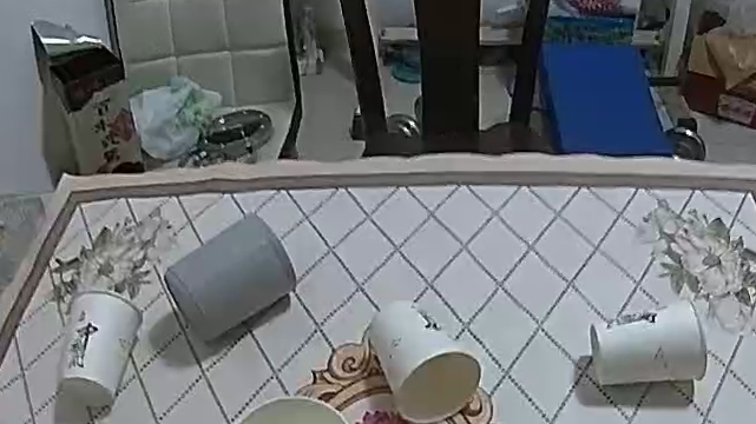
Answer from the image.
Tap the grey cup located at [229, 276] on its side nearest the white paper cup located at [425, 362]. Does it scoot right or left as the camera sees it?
left

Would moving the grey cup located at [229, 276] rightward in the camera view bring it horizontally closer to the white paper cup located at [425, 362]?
yes

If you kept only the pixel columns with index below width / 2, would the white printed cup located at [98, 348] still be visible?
yes

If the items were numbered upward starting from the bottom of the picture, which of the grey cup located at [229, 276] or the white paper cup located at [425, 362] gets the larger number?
the grey cup

